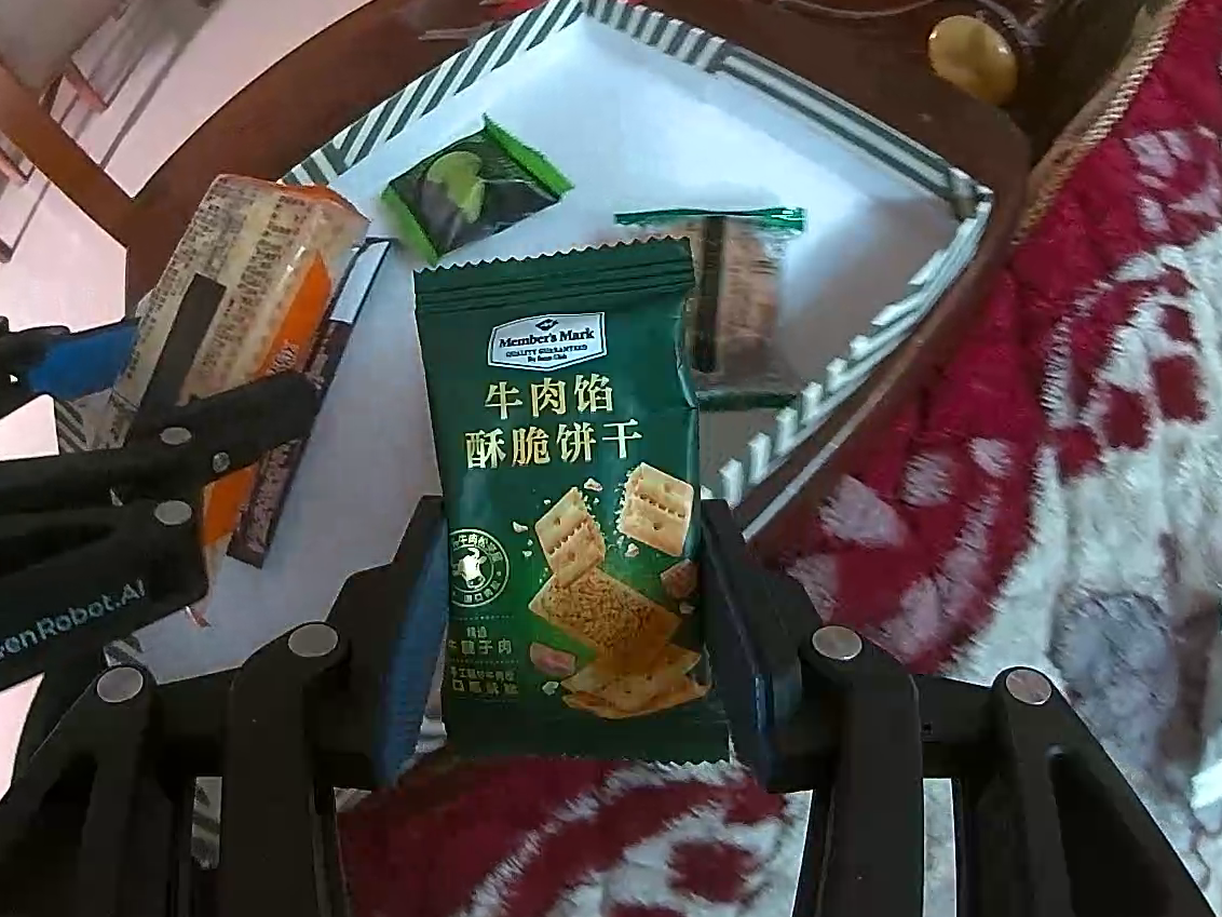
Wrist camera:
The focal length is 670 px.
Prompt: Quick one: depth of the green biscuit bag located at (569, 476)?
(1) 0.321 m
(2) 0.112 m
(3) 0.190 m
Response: (2) 0.112 m

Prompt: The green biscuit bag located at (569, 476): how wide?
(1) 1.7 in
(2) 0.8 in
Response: (1) 1.7 in

